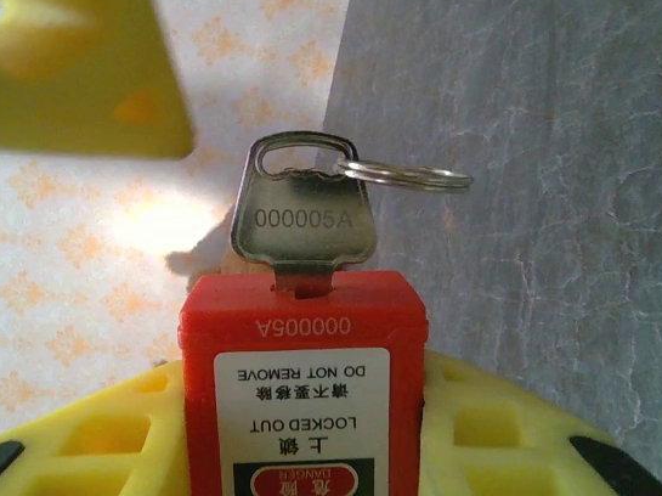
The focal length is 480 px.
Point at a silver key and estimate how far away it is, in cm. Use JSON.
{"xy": [301, 221], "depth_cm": 7.8}
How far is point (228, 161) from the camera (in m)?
0.63
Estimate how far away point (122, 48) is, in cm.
4.1
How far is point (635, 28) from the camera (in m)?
0.21
